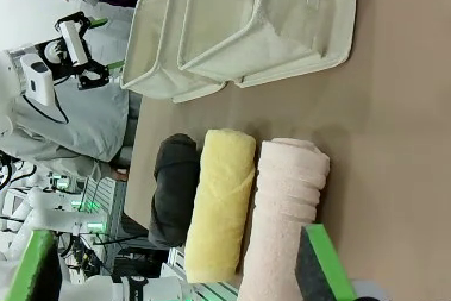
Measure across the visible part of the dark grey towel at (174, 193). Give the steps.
Physical size ≈ 21.0 cm
Edges: (170, 247), (180, 134)
Size in pixels = sqrt((180 - 170)^2 + (247 - 134)^2) = 113 px
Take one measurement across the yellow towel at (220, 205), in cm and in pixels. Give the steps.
Physical size ≈ 21.8 cm
Edges: (207, 282), (233, 131)
Size in pixels = sqrt((233 - 207)^2 + (282 - 131)^2) = 153 px
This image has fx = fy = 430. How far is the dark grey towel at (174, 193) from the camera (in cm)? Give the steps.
Depth = focal length * physical size / size in pixels = 430 * 21.0 / 113 = 79.9 cm
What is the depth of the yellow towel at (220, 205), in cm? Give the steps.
Depth = focal length * physical size / size in pixels = 430 * 21.8 / 153 = 61.3 cm
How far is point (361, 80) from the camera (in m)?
0.455
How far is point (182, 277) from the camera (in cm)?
111.3
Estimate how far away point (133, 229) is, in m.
2.168
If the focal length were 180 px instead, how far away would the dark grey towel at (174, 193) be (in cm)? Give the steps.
Depth = focal length * physical size / size in pixels = 180 * 21.0 / 113 = 33.5 cm
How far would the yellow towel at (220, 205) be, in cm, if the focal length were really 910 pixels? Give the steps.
Depth = focal length * physical size / size in pixels = 910 * 21.8 / 153 = 129.7 cm
